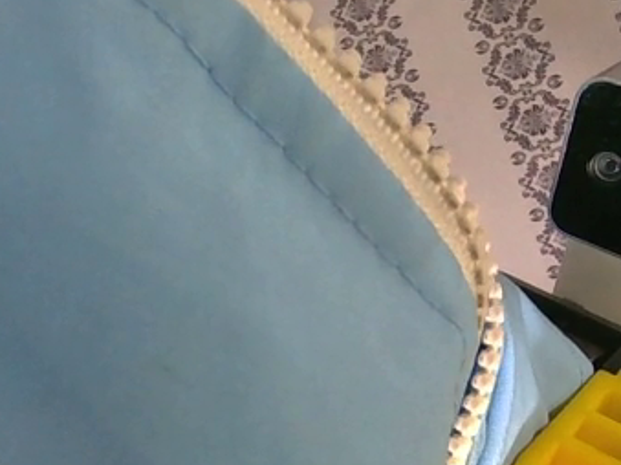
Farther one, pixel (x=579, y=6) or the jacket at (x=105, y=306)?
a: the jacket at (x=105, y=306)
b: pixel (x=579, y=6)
b
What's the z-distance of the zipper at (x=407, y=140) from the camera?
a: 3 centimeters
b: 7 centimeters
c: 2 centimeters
b
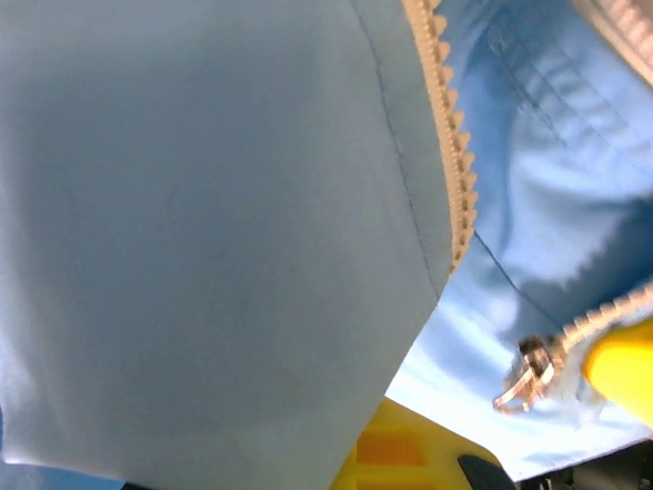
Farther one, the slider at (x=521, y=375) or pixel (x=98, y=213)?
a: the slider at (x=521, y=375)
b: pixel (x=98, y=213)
a
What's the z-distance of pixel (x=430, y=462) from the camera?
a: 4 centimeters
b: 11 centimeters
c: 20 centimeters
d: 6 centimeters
d
